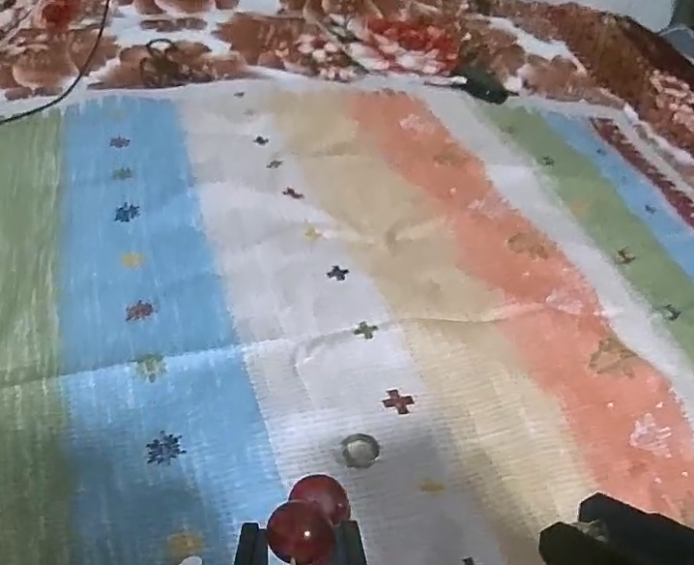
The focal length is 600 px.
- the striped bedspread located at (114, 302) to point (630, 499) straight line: 0.373m
